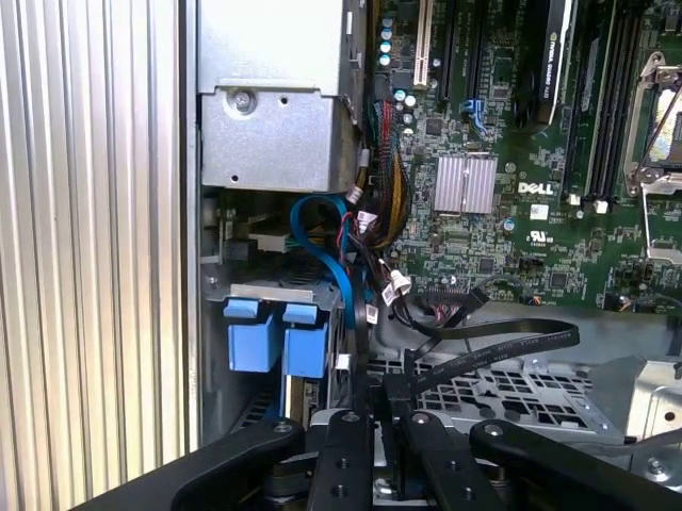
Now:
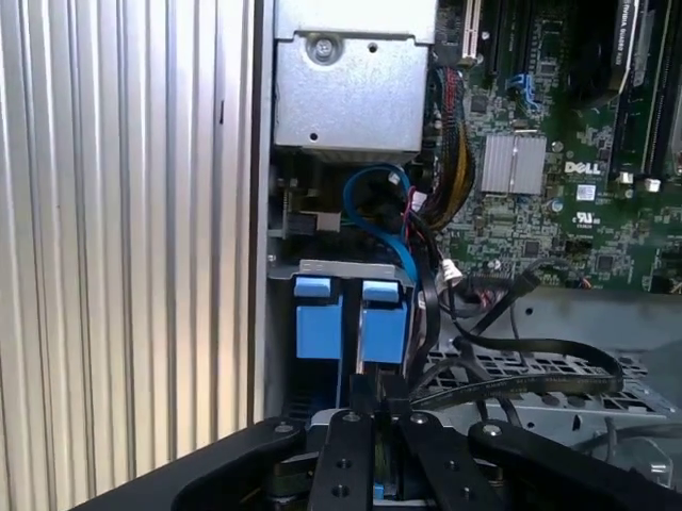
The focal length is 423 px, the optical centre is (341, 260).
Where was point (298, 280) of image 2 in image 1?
[230, 302]
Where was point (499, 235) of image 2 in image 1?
[454, 252]
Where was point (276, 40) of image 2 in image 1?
[199, 94]
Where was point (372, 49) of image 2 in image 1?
[283, 101]
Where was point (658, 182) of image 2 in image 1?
[605, 204]
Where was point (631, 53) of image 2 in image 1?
[558, 87]
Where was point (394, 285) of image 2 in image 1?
[314, 309]
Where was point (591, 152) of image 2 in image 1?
[544, 173]
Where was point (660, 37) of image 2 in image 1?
[604, 65]
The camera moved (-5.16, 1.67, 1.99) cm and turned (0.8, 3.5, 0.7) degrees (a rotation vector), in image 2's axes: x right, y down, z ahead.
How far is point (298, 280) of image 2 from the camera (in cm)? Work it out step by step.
Match in image 1: (230, 302)
Lens distortion: small
With the camera's turn undone = (230, 302) rotated by (-0.8, -3.5, -0.7) degrees = (202, 310)
Shift in x = 202 - 298 = -96 px
Pixels from centre = 202 - 341 = -139 px
Depth = (focal length · move right - pixels from centre · move ahead) / shift = (423 · (-5.16) - (-139) · 1.99) / (-96) = (-2182.68 - (-276.61)) / (-96) = -1906.07 / (-96) = 19.9 cm
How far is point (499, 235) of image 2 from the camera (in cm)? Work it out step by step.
Match in image 1: (454, 252)
Lens distortion: small
With the camera's turn undone = (454, 252) rotated by (-0.8, -3.5, -0.7) degrees = (427, 257)
Shift in x = 427 - 499 = -72 px
Pixels from centre = 427 - 341 = 86 px
Depth = (focal length · move right - pixels from centre · move ahead) / shift = (423 · (-5.16) - 86 · 1.99) / (-72) = (-2182.68 - 171.14) / (-72) = -2353.82 / (-72) = 32.7 cm
